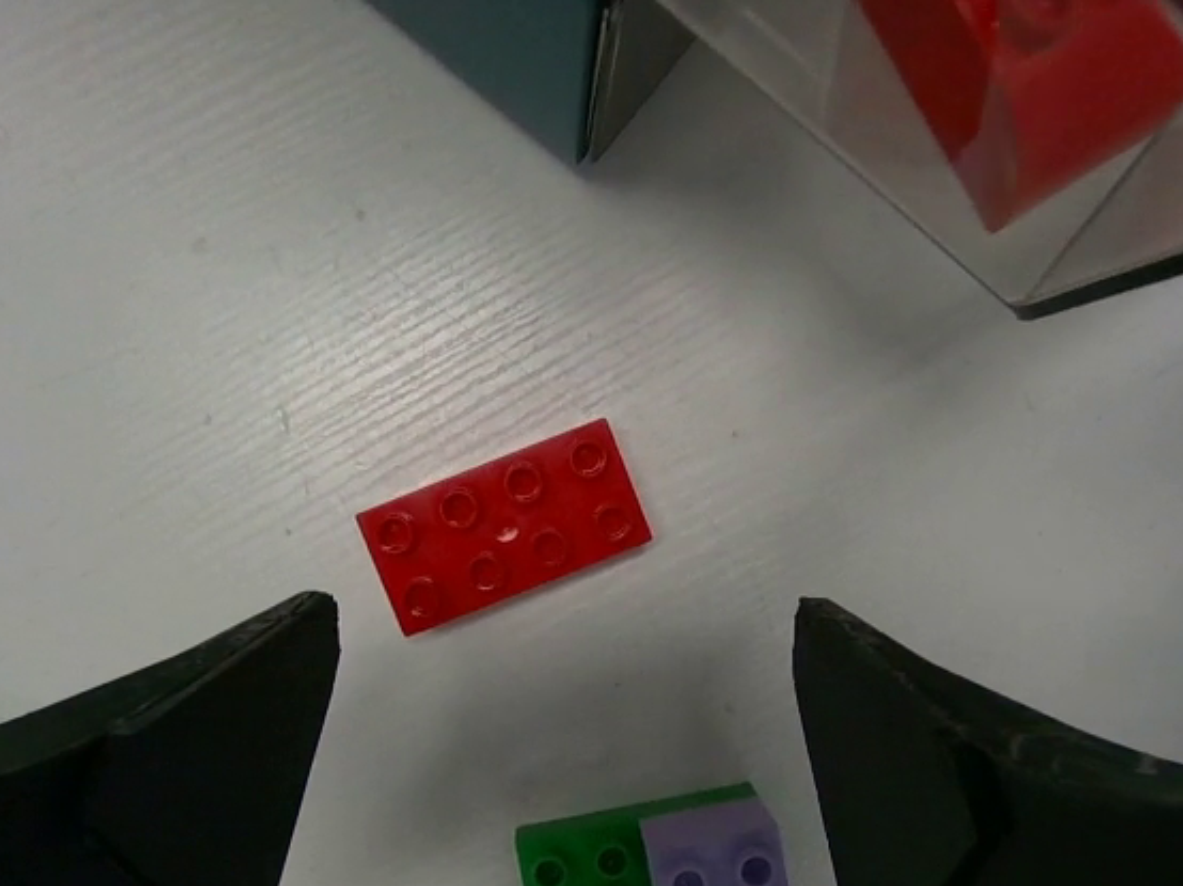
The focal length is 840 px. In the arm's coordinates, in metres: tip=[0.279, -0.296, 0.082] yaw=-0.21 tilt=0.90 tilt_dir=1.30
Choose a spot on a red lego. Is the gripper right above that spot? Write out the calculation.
Red lego: at (547, 511)
Spot straight below the gripper: (550, 586)
Gap right in the picture ≈ -0.001 m
Gap up in the picture ≈ 0.019 m
Picture right, in the arm's axes = (cos(yaw), sin(yaw)) = (cos(-0.21), sin(-0.21)) = (0.978, -0.208)
Picture up, in the arm's axes = (-sin(yaw), cos(yaw)) = (0.208, 0.978)
Move = gap right * picture right + gap up * picture up = -0.001 * (0.978, -0.208) + 0.019 * (0.208, 0.978) = (0.003, 0.019) m
Target = tip + move = (0.279, -0.296) + (0.003, 0.019) = (0.282, -0.277) m
Length of the move = sqrt(0.003^2 + 0.019^2) = 0.019 m
Lined up (within 0.02 m)? 0.019 < 0.02, so yes
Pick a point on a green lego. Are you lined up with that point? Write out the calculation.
Green lego: at (586, 869)
Spot straight below the gripper: (550, 586)
Gap right in the picture ≈ 0.009 m
Gap up in the picture ≈ -0.071 m
Picture right, in the arm's axes = (cos(yaw), sin(yaw)) = (cos(-0.21), sin(-0.21)) = (0.978, -0.208)
Picture up, in the arm's axes = (-sin(yaw), cos(yaw)) = (0.208, 0.978)
Move = gap right * picture right + gap up * picture up = 0.009 * (0.978, -0.208) + (-0.071) * (0.208, 0.978) = (-0.006, -0.071) m
Target = tip + move = (0.279, -0.296) + (-0.006, -0.071) = (0.273, -0.367) m
Length of the move = sqrt((-0.006)^2 + (-0.071)^2) = 0.071 m
Lined up (within 0.02 m)? 0.071 >= 0.02, so no
